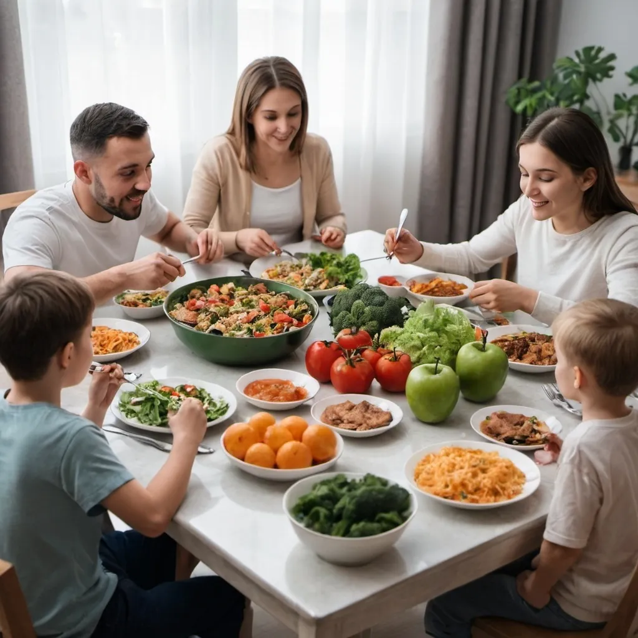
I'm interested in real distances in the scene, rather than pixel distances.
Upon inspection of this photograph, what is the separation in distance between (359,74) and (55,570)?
10.6 feet

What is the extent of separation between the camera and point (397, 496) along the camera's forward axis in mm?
1279

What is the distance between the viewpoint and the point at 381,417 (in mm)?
1673

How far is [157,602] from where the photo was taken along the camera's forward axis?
1.56 m

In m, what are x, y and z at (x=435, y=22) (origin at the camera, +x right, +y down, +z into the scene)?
(0.61, -1.55, 4.12)

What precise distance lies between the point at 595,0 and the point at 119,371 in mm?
3792

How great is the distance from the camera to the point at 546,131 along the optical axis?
2215mm

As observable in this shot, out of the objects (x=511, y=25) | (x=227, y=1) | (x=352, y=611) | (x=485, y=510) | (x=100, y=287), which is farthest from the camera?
(x=511, y=25)

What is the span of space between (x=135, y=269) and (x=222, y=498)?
932mm

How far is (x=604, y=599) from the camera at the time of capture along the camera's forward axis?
1.50m

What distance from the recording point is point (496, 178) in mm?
4543

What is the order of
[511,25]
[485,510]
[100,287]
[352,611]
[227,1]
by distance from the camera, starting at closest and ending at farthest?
[352,611] → [485,510] → [100,287] → [227,1] → [511,25]

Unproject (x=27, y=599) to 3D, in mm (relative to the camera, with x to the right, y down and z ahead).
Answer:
(-505, 487, 1360)

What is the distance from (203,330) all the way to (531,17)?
10.6ft

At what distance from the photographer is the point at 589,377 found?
1.45m

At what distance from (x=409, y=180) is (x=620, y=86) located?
4.10ft

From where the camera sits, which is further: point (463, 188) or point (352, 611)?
point (463, 188)

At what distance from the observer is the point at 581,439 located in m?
1.42

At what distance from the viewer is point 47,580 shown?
1365mm

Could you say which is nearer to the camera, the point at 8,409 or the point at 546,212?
the point at 8,409

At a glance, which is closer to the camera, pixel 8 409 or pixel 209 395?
pixel 8 409

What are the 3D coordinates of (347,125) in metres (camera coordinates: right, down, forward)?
(0.15, -1.02, 4.12)

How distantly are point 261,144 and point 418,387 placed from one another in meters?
1.72
